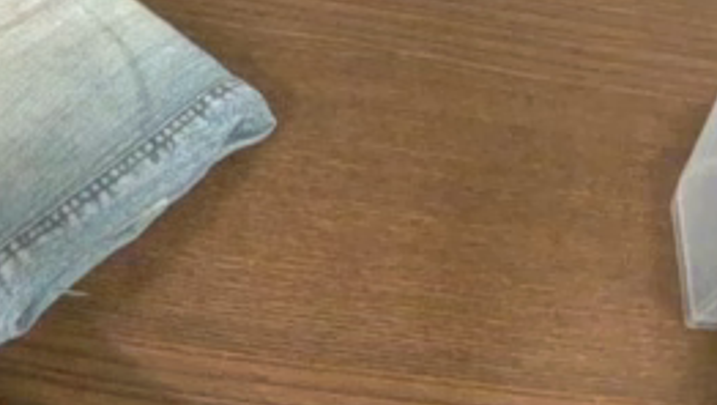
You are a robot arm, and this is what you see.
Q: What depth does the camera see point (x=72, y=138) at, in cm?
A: 32.7
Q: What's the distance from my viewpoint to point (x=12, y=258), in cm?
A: 29.6
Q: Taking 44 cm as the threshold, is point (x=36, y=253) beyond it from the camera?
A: No
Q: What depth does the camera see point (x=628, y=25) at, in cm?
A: 40.3
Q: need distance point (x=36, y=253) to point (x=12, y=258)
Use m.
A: 0.008
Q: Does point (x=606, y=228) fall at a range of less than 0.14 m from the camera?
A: No
